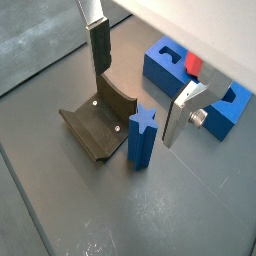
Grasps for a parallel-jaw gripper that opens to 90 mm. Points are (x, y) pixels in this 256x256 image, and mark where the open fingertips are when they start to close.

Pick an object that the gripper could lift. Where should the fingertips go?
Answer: [[122, 128], [161, 137]]

